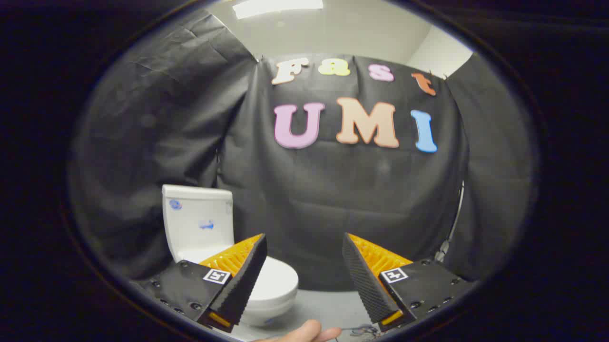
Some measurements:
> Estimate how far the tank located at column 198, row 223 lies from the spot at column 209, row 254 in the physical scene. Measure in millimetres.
162 mm
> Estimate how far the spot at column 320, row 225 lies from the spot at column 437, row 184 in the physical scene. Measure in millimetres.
672 mm
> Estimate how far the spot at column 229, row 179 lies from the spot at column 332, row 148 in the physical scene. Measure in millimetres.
634 mm
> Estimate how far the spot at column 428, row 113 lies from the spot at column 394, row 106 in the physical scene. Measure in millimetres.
241 mm
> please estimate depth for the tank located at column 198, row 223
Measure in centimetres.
50.1 cm
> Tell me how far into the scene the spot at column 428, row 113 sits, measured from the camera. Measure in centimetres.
65.0 cm
